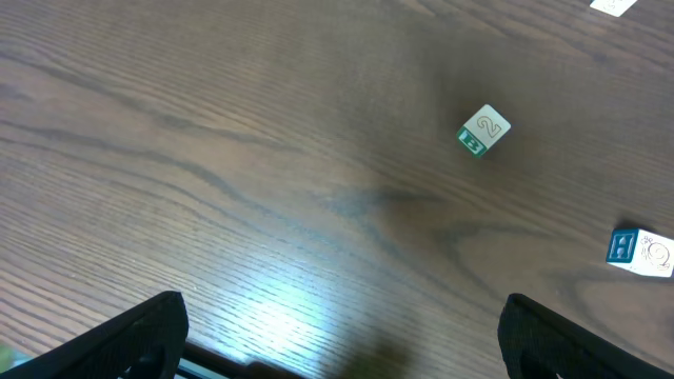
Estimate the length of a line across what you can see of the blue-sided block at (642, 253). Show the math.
Actual size ~ 3.5 cm
Opposite edges: (637, 274), (648, 231)
Size in pixels = sqrt((648 - 637)**2 + (274 - 231)**2) = 44 px
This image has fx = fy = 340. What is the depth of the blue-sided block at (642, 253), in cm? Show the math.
Distance from the camera = focal length * actual size / size in pixels = 340 * 3.5 / 44 = 27.0 cm
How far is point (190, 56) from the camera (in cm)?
35.9
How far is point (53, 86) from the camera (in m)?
0.362
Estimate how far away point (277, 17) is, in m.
0.361
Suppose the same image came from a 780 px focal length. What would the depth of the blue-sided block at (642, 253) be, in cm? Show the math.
Distance from the camera = focal length * actual size / size in pixels = 780 * 3.5 / 44 = 62.0 cm
